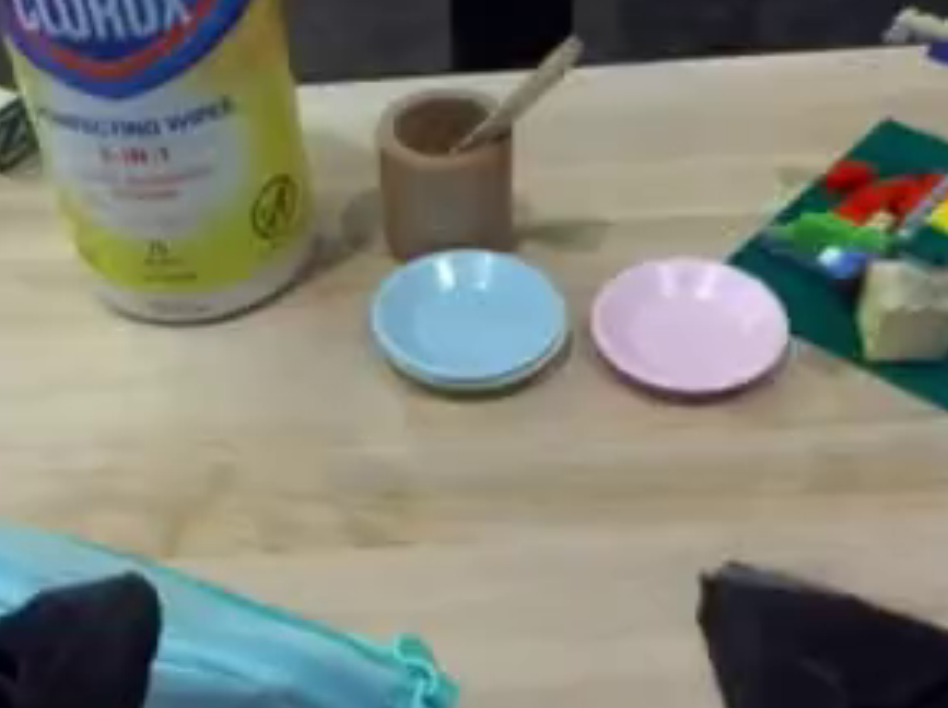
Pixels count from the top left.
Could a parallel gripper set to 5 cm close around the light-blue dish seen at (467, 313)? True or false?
false
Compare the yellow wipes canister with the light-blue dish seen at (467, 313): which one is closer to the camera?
The nearer one is the yellow wipes canister.
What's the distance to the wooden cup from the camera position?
50.1 cm.
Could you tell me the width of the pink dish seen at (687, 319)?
7.9 cm wide.
